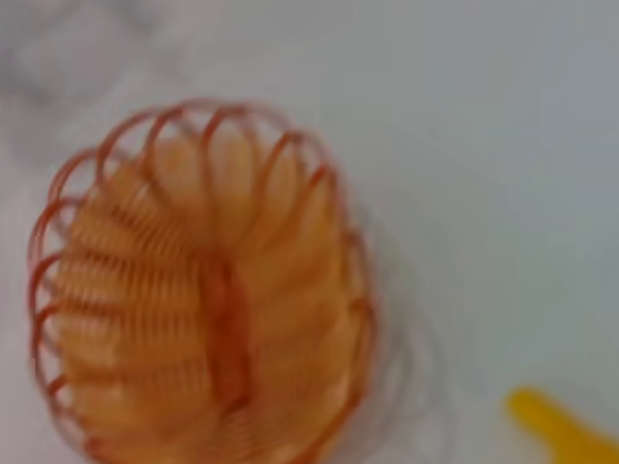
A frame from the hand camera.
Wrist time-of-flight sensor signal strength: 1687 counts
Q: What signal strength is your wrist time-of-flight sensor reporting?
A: 1687 counts
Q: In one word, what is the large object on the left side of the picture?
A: Basket
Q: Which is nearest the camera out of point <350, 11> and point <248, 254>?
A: point <248, 254>
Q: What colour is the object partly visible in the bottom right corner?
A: It is yellow.
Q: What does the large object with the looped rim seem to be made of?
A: It seems to be made of woven wicker or a similar cane-like material.
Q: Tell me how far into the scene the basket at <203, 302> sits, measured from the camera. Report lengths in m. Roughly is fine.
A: around 0.38m
